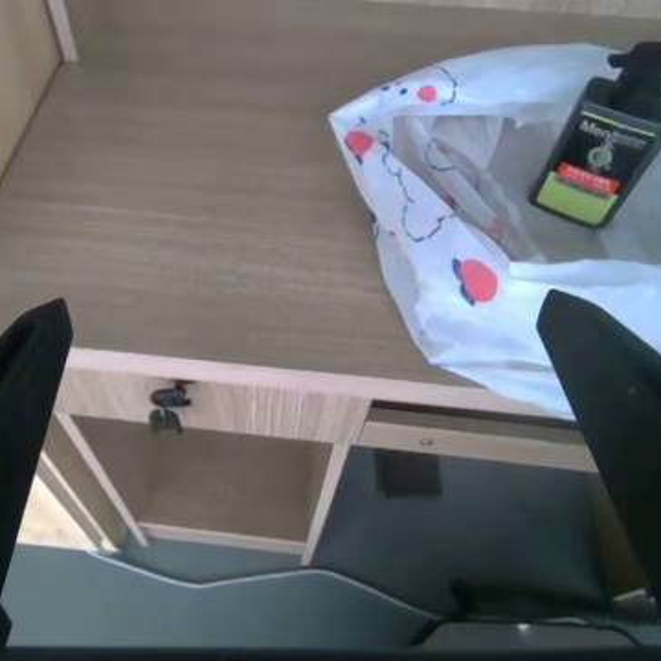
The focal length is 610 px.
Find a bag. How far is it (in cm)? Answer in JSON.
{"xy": [448, 136], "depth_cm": 52.7}
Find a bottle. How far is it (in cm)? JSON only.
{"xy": [623, 116], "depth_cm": 40.8}
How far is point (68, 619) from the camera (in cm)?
99.3
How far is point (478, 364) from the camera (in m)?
0.38
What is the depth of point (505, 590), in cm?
101.4
